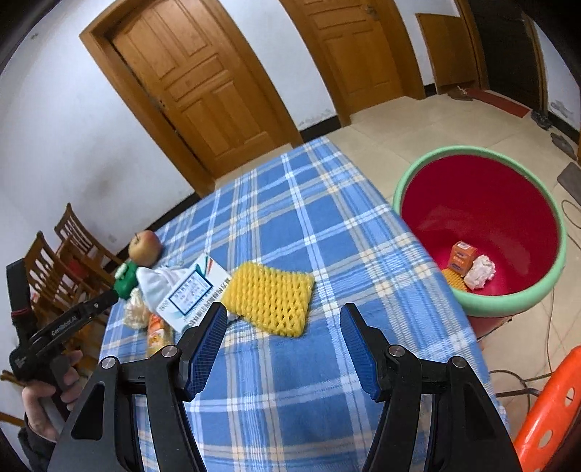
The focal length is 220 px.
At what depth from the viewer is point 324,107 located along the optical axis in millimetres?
1502

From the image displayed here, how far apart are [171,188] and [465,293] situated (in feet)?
6.612

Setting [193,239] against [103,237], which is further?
[103,237]

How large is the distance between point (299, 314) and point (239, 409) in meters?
0.102

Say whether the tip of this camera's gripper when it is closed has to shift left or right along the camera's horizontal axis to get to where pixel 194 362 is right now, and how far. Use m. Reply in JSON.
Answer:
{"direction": "left", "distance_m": 0.035}

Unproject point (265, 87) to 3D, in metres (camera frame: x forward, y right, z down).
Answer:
(1.317, -0.144, -1.165)

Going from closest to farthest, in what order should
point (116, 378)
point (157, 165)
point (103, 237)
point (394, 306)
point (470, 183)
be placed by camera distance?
point (116, 378)
point (394, 306)
point (470, 183)
point (157, 165)
point (103, 237)

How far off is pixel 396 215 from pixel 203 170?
2034 millimetres

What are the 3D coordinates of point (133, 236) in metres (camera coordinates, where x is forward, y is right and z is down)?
(1.925, -1.572, -0.122)

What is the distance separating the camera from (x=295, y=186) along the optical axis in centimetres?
32.3

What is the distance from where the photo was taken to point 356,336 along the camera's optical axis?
0.089 m

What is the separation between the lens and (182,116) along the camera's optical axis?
60.66 inches

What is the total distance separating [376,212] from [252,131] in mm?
1840

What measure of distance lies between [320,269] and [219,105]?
1878mm

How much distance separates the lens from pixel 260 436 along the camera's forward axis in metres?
0.132

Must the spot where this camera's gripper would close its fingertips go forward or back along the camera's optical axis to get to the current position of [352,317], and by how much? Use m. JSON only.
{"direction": "back", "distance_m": 0.031}

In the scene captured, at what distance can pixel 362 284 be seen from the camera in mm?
184

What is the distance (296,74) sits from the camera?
127.9 centimetres

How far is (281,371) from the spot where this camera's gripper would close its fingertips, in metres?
0.074

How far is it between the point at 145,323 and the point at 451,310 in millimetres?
354

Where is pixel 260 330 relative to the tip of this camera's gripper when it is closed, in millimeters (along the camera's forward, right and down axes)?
(69, -25, 40)

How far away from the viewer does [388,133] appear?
132.0 centimetres

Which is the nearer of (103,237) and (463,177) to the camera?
(463,177)

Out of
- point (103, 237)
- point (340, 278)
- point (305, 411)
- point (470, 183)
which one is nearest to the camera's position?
point (305, 411)

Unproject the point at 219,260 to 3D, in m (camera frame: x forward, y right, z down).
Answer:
(0.293, -0.089, 0.016)

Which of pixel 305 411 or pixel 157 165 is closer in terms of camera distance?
pixel 305 411

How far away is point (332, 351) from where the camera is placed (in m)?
0.159
